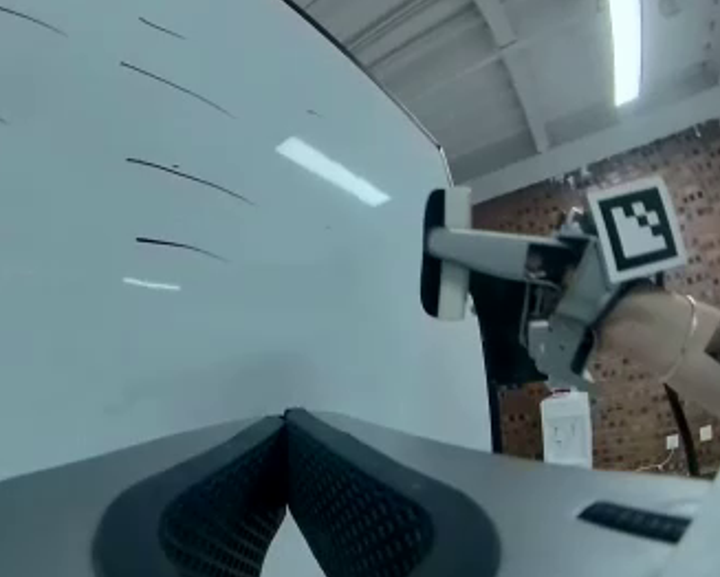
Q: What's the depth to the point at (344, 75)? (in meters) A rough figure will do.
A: Its depth is about 0.45 meters.
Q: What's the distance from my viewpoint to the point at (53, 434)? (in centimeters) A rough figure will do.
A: It's 10 centimeters away.
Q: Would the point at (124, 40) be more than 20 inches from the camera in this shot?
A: nope
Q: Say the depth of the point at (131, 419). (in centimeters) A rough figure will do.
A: Estimated at 14 centimeters.
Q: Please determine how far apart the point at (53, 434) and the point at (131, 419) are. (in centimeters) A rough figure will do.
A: 4 centimeters or so.
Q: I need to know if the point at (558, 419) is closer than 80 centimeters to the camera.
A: nope
